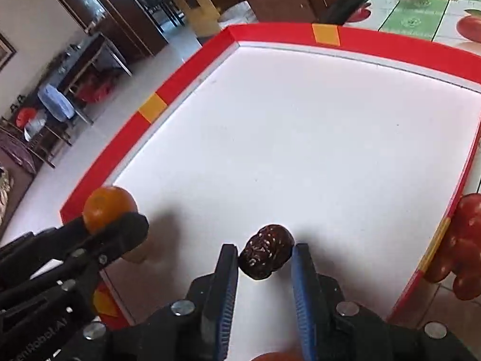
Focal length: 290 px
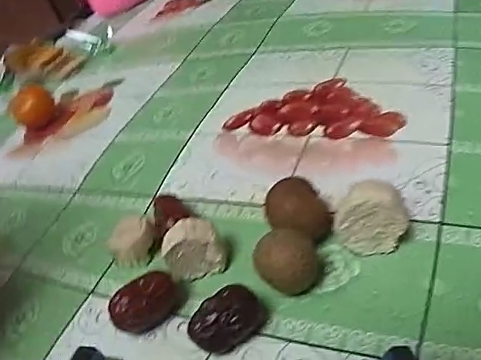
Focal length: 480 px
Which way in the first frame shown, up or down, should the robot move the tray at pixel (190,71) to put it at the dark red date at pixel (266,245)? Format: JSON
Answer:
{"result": "down"}
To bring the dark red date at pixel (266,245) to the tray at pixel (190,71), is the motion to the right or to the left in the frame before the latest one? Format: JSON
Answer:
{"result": "left"}
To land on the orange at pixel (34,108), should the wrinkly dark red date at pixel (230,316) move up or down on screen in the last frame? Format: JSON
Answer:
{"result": "up"}
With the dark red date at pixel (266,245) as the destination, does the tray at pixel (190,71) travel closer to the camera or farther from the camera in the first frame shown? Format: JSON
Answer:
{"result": "closer"}
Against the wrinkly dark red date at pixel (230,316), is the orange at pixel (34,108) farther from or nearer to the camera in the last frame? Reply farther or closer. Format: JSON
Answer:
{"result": "farther"}
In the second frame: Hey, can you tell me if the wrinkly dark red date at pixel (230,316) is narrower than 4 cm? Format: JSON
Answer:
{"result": true}
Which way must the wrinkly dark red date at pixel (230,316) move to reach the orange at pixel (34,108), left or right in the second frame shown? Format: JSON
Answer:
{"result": "left"}
